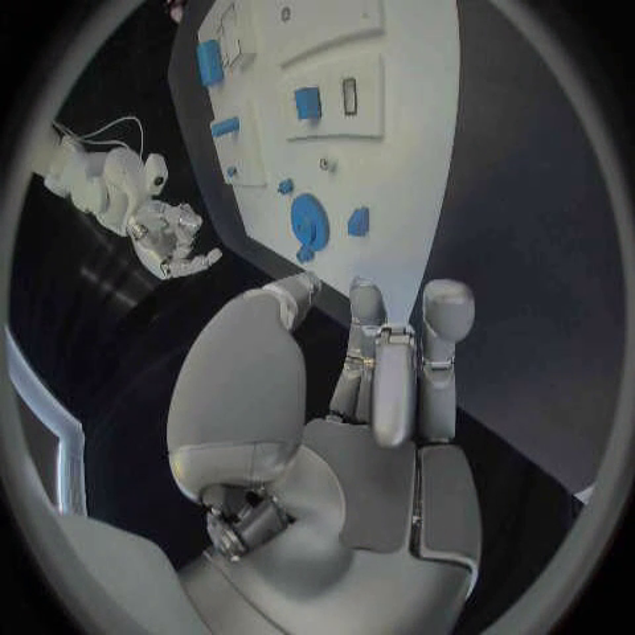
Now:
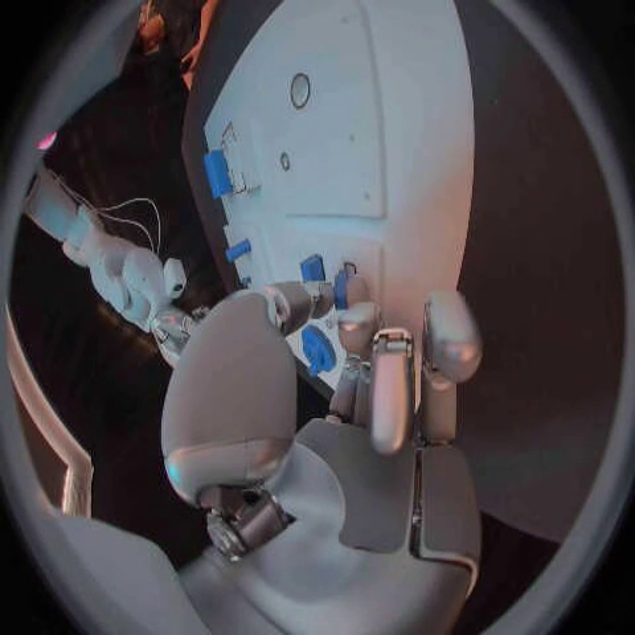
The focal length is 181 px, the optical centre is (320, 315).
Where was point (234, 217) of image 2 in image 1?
[223, 105]
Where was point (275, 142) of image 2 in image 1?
[277, 4]
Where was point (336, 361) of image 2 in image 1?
[329, 237]
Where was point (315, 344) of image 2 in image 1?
[306, 212]
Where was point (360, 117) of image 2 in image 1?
out of view
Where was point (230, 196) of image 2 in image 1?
[221, 85]
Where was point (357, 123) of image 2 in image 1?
out of view
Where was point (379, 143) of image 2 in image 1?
out of view
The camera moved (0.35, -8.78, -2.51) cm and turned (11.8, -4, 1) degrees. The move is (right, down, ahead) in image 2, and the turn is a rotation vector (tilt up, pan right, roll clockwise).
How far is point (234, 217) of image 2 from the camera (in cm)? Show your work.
Same point in image 1: (223, 105)
Lens distortion: too large to triangulate
Depth by eye ~ 28.8 cm
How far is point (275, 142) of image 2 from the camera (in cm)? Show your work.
Same point in image 1: (277, 4)
Lens distortion: too large to triangulate
Depth by eye ~ 13.9 cm
